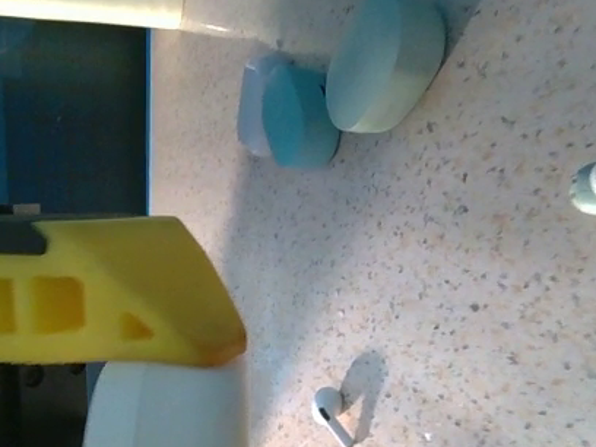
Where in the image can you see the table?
(427, 346)

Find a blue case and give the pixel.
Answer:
(288, 113)

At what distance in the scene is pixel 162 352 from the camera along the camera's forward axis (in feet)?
0.302

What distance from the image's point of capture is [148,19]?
56.0 centimetres

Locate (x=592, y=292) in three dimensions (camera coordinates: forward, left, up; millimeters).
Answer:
(172, -86, -21)

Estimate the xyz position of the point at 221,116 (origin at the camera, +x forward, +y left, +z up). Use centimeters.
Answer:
(46.4, 6.2, 8.5)

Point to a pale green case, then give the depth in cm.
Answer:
[383, 62], 22.5 cm

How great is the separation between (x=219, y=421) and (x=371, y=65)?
0.175m

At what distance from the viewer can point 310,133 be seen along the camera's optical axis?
28.9 cm

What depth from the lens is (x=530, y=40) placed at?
195mm

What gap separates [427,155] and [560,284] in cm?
8.0

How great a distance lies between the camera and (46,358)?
0.317 ft

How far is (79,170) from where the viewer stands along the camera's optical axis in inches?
28.96

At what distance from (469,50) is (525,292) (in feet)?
0.297

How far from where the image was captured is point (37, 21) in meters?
0.697

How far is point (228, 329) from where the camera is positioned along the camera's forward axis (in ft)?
0.323

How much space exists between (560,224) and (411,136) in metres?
0.083

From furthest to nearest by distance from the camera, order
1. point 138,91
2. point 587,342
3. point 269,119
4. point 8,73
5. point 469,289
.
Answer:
point 138,91
point 8,73
point 269,119
point 469,289
point 587,342

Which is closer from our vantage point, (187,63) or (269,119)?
(269,119)

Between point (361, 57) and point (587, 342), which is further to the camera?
point (361, 57)
